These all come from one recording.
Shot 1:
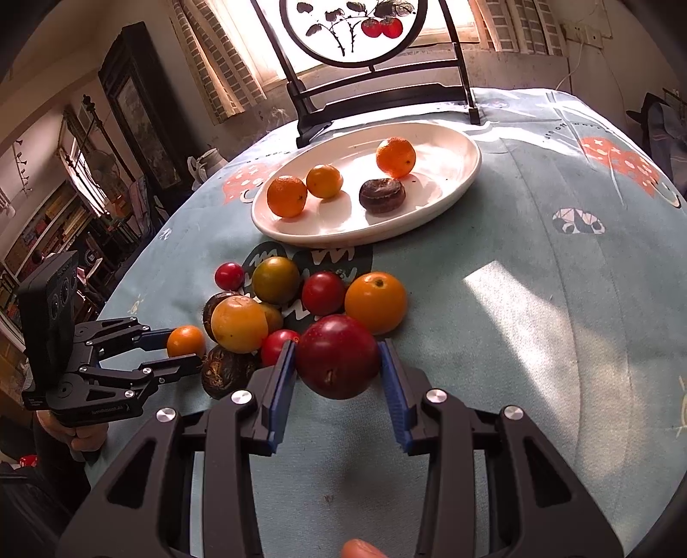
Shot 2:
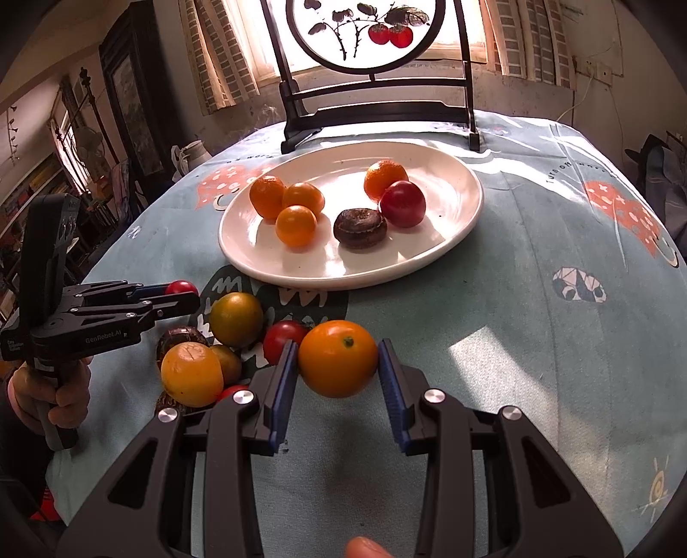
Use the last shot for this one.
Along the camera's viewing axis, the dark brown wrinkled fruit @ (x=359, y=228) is 19.6 centimeters out.
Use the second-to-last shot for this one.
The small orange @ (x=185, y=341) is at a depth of 18.5 centimeters.
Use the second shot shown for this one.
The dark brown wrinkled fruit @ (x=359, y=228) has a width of 4.2 centimeters.
